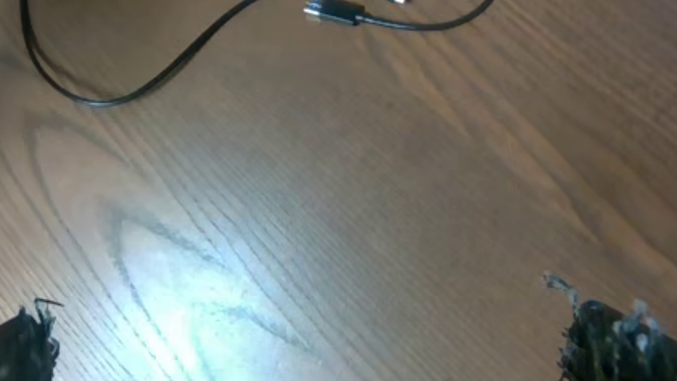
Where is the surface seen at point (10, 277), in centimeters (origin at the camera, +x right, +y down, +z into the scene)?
(-26.5, 7.1, 40.1)

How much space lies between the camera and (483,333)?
13.90 inches

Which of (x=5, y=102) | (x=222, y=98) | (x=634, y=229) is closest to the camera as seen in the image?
(x=634, y=229)

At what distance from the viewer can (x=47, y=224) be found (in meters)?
0.399

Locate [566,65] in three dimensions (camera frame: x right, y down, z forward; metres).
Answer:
(0.151, -0.084, 0.357)

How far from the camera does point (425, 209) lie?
36.3cm

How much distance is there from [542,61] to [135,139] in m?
0.300

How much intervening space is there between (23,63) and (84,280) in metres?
0.190

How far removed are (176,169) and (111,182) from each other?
0.180 feet

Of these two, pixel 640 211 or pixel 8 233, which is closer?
pixel 640 211

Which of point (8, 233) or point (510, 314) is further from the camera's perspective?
point (8, 233)

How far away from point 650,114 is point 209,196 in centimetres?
30.2

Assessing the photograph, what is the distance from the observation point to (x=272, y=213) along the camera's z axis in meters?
0.376

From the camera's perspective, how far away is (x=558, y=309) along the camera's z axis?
0.348 meters

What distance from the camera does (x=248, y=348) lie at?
372mm

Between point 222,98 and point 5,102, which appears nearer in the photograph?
point 222,98

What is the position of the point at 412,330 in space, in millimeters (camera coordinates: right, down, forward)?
(48, 93, 359)

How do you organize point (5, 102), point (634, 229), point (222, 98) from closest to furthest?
point (634, 229), point (222, 98), point (5, 102)

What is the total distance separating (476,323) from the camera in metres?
0.354

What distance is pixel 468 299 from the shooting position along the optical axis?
35.5 centimetres

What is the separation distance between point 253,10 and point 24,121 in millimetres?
212

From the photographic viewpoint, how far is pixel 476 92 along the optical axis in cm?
36.3

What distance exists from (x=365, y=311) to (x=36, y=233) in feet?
0.879
